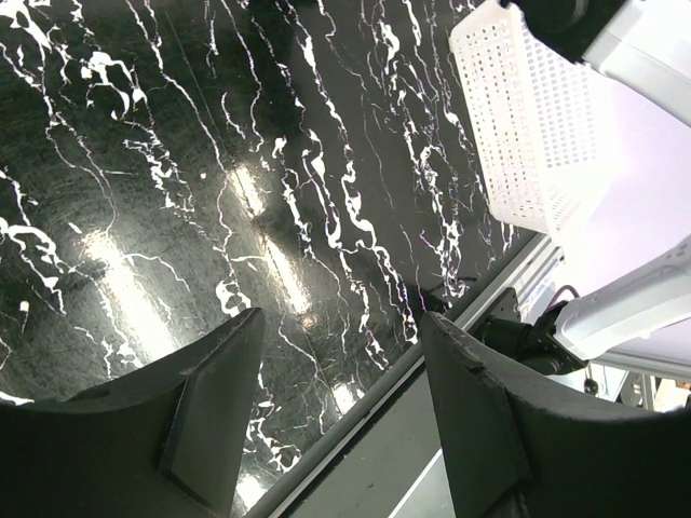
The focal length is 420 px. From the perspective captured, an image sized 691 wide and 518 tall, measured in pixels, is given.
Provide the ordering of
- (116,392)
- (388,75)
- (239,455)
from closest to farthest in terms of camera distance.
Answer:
(116,392), (239,455), (388,75)

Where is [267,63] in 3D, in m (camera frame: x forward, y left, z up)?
(0.379, 0.073, 0.181)

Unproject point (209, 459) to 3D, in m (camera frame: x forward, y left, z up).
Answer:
(0.092, 0.030, -0.043)

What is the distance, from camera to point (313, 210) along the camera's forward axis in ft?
1.384

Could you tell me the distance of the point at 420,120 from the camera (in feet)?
1.719

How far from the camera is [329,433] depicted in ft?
1.479

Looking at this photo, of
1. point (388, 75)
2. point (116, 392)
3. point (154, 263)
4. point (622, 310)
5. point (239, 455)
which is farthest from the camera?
point (388, 75)

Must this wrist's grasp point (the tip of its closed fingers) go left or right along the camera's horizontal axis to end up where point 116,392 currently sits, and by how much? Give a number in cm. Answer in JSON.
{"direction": "left", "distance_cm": 3.8}

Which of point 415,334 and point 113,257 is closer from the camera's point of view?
point 113,257

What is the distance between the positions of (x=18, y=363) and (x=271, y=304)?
0.191m

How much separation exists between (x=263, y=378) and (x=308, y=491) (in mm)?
141

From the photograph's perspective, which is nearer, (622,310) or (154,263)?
(154,263)

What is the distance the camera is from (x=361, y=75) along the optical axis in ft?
1.496

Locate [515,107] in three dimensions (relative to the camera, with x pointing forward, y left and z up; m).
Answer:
(0.516, -0.208, 0.192)

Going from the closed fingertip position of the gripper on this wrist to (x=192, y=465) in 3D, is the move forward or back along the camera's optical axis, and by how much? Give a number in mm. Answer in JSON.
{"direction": "back", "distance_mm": 67}

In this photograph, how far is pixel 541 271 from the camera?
76.7 centimetres

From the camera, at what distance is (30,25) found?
267 millimetres

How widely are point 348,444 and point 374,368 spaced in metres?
0.088

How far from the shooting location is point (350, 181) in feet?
1.483

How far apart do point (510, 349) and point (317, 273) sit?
315 mm

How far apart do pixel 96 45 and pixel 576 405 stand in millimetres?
354

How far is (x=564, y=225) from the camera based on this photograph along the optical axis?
60.2cm

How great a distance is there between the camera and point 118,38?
29.9cm

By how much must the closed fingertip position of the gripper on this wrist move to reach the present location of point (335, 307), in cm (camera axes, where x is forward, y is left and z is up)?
(29.7, 1.1, -2.7)

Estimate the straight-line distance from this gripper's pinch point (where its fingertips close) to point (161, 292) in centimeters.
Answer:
22.9

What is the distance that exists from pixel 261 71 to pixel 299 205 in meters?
0.125

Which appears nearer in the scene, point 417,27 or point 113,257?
point 113,257
